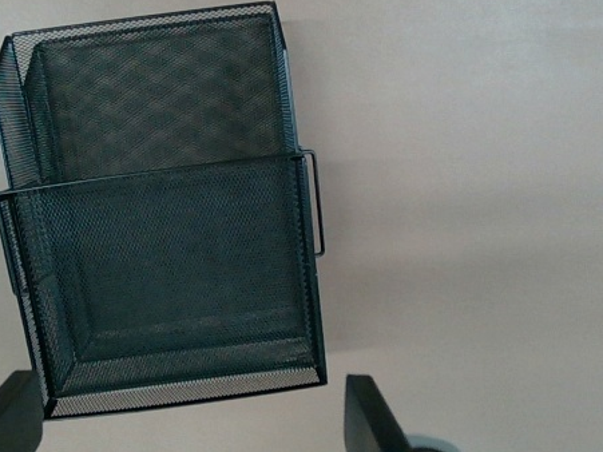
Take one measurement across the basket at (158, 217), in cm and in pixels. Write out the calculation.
Actual size ≈ 37.3 cm
Opposite edges: (134, 19), (183, 403)
Size in the image = √((183 − 134)² + (403 − 19)²) = 387 px
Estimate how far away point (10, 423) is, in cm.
12.7
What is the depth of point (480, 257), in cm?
58.0
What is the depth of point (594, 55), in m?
0.544
